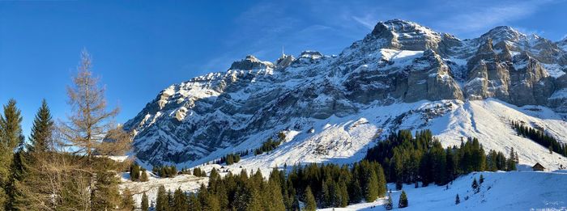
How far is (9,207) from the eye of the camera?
1293 inches

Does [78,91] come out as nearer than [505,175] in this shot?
Yes

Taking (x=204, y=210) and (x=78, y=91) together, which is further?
(x=204, y=210)

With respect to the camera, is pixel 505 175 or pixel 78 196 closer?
pixel 78 196

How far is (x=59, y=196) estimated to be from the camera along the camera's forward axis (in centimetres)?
2156

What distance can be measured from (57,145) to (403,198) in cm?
6751

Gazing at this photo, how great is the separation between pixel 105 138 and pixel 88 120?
1.21 meters

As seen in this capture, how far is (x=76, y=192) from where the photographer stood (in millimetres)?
21328

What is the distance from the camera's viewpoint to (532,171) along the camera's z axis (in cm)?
5125

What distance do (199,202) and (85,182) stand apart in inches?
2375

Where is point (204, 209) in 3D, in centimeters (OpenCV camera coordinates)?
(-1377, 1822, 7625)

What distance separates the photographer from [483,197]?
56.1m

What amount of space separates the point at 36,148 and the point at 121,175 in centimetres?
654

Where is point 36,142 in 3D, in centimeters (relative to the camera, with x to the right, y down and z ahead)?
(-1503, 226, 2656)

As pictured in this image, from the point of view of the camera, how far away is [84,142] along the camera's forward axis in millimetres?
21109

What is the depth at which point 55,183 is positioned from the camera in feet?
70.6

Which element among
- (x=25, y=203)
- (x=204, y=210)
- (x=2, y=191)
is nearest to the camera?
(x=25, y=203)

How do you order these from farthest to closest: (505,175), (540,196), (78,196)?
(505,175), (540,196), (78,196)

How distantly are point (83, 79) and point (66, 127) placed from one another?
8.17 ft

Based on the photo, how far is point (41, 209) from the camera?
73.3ft

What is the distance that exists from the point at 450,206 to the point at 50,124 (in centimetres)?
5543

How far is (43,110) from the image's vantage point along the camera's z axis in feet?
93.8

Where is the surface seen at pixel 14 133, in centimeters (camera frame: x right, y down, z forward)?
(-2143, 226, 3491)
